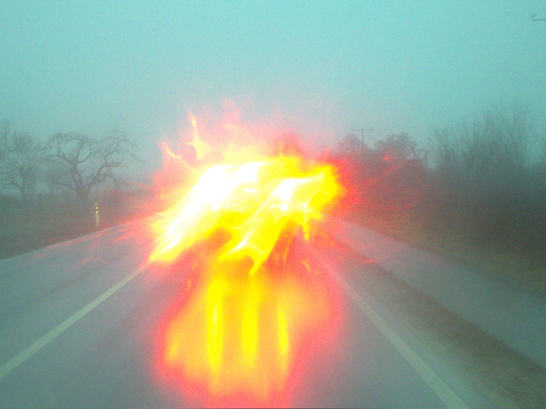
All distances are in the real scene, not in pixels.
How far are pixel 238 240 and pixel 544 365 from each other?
37.0 ft

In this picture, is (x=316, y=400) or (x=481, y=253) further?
(x=481, y=253)

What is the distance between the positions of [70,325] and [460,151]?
27278 millimetres

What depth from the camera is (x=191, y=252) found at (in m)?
21.8

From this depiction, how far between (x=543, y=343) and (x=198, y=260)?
1001 cm

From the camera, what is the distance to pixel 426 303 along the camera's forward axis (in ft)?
54.4

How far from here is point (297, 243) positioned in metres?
21.8

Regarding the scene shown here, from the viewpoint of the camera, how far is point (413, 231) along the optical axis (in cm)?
4194

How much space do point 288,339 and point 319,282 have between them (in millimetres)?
1220

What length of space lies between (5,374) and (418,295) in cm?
971

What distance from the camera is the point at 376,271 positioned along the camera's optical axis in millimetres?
22806

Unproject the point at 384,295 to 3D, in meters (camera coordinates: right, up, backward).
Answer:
(1.66, -1.34, -17.43)

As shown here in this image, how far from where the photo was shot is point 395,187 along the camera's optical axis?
54.7 metres

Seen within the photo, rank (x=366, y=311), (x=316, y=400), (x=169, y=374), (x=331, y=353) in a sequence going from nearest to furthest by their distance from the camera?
(x=316, y=400) < (x=169, y=374) < (x=331, y=353) < (x=366, y=311)

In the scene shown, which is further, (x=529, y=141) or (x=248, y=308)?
(x=529, y=141)

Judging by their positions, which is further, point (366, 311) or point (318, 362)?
point (366, 311)

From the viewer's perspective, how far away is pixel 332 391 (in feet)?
28.2

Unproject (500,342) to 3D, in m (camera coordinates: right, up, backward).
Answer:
(2.55, -1.53, -13.08)

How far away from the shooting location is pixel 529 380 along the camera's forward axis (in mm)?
10063

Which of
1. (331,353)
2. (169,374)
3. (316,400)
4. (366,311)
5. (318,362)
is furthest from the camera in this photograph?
(366,311)

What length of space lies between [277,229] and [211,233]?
123 centimetres

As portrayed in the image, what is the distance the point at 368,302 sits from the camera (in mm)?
15451

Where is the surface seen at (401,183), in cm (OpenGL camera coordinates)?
(600, 99, -5447)
